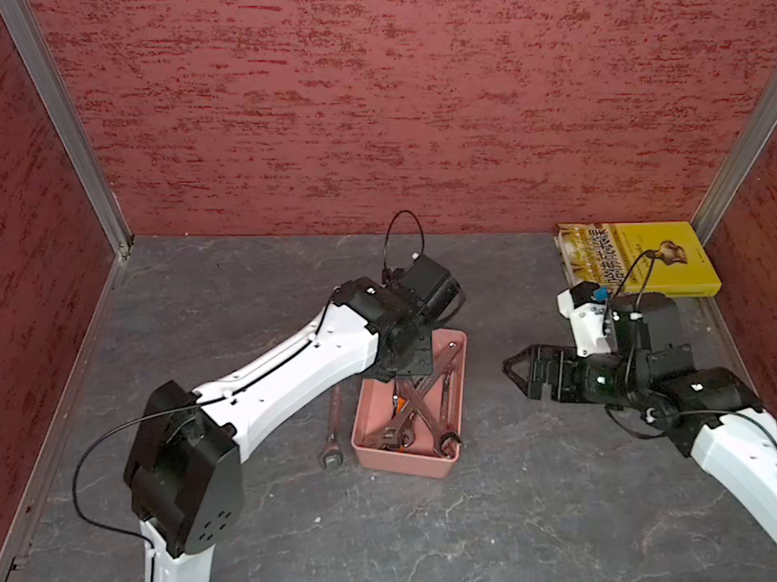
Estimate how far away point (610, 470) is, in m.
0.93
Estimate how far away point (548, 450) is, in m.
0.95
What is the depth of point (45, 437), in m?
1.00
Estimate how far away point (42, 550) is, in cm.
84.6
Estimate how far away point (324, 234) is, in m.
1.26
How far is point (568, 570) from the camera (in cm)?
83.0
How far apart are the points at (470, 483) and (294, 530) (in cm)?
27.1
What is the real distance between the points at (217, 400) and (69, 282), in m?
0.73
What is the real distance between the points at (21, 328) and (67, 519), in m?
0.30
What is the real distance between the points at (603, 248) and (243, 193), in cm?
71.8
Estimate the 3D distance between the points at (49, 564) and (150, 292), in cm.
49.5
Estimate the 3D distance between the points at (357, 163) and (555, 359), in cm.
58.2
